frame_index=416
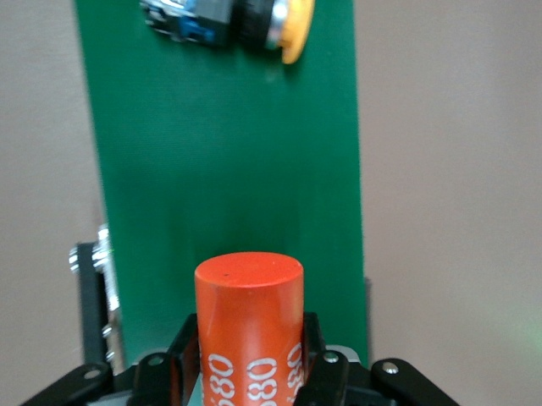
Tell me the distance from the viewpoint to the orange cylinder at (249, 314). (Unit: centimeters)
Approx. 11.8 centimeters.
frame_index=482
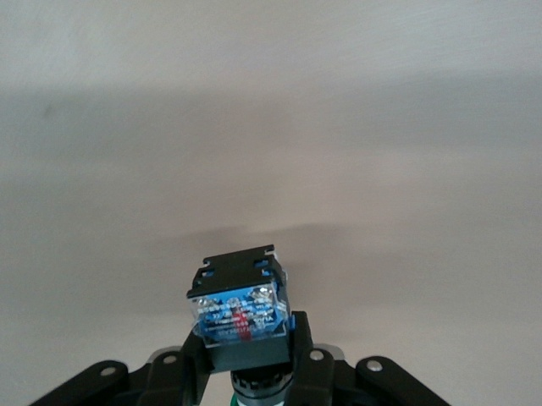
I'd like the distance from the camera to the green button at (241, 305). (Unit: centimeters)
Approx. 11.9 centimeters.
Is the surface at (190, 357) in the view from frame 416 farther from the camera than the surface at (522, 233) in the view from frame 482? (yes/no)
No.
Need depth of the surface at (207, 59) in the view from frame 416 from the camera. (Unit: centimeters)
Approx. 17.5 centimeters.
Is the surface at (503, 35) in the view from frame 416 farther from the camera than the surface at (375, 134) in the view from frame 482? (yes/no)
Yes.
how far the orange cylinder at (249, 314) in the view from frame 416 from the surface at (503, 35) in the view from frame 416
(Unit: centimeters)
Approx. 35.9 centimeters.
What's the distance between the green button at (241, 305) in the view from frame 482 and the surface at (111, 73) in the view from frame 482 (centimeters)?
Approx. 11.3 centimeters.
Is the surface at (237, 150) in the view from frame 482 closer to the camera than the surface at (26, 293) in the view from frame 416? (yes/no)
Yes.
